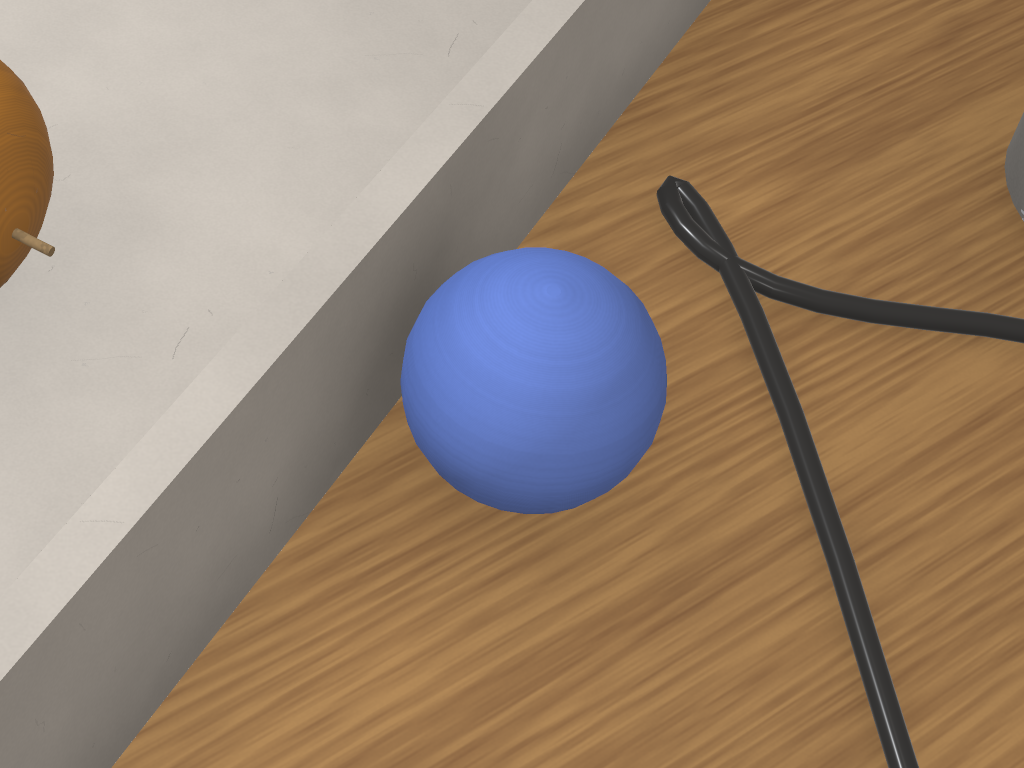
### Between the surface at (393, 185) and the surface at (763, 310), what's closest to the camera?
the surface at (393, 185)

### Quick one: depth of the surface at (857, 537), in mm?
approx. 470 mm

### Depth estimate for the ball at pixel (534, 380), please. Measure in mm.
approx. 417 mm

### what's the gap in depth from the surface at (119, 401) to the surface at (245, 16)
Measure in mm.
approx. 95 mm

